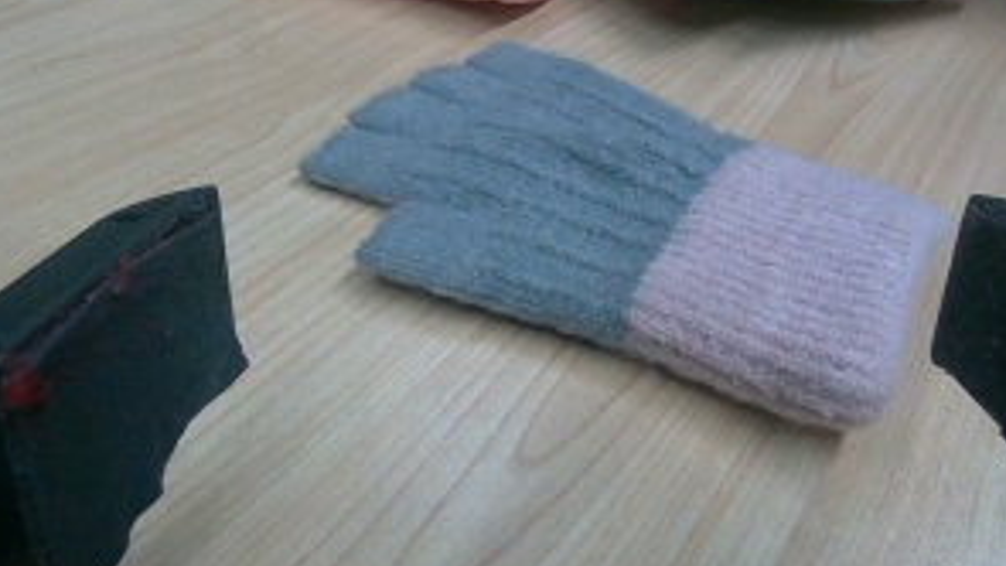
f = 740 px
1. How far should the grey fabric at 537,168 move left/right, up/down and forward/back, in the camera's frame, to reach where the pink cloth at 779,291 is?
4.8cm right, 2.7cm down, 4.3cm back
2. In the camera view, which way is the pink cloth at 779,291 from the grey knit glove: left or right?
right
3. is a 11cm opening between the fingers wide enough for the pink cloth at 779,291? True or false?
true
